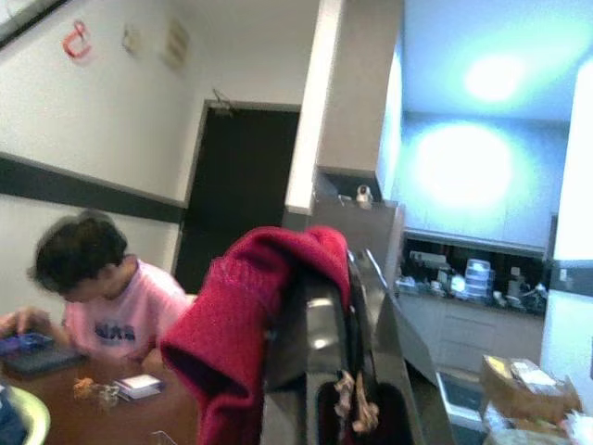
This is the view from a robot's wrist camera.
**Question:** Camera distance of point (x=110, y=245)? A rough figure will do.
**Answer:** approximately 94 cm

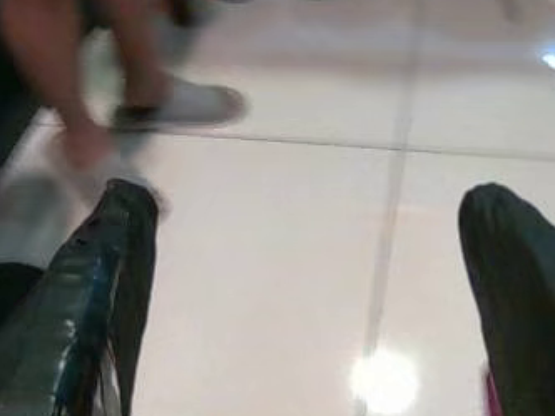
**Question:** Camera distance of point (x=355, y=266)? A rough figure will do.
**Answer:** approximately 103 cm

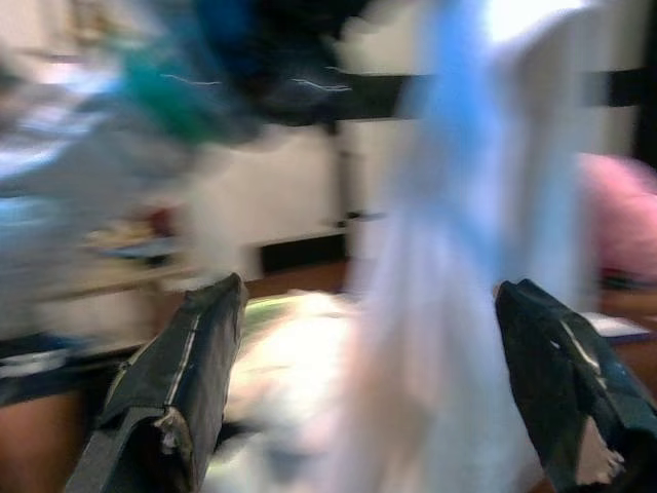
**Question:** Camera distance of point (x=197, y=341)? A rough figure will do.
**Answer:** approximately 8 cm

